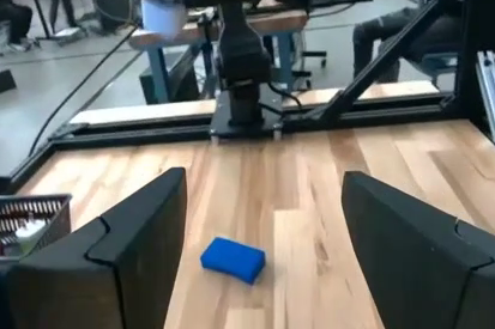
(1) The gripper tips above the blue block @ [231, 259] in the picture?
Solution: Yes.
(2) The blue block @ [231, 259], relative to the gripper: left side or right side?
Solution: Going by the photo, left.
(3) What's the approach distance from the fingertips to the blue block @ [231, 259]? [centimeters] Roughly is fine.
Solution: The blue block @ [231, 259] is 24 cm ahead.
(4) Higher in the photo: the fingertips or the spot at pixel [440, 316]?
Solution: The fingertips are higher in the photo.
